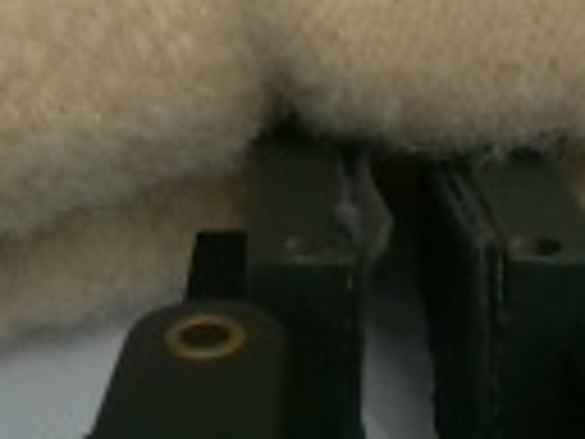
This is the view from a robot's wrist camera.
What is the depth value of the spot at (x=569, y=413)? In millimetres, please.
approximately 75 millimetres

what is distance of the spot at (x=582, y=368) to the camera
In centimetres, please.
approximately 7 centimetres

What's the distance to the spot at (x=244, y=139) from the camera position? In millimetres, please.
approximately 87 millimetres

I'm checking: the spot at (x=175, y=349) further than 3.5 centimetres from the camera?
yes

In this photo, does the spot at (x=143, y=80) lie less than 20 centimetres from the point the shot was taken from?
yes

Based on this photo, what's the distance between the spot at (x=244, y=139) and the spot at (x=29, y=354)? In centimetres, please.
approximately 4 centimetres

